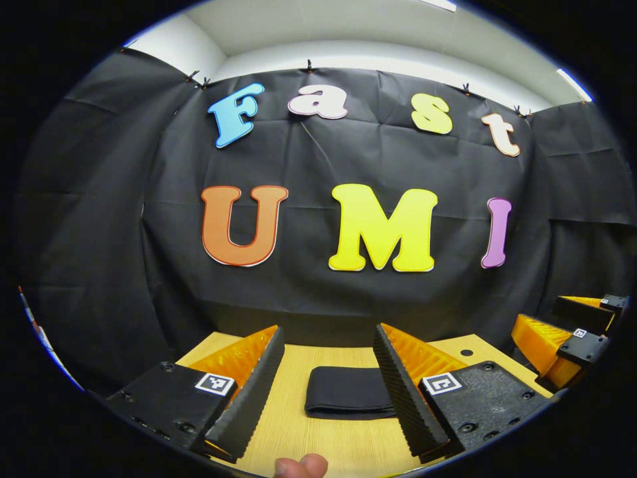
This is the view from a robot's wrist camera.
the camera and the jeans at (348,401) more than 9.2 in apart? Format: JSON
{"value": true}
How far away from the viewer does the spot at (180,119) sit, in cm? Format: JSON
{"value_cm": 64.4}
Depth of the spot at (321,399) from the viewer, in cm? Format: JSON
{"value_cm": 42.5}
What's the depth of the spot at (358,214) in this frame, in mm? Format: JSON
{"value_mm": 643}
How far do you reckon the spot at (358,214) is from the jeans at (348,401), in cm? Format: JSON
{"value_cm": 63.6}
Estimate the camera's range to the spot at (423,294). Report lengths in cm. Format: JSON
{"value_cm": 63.5}
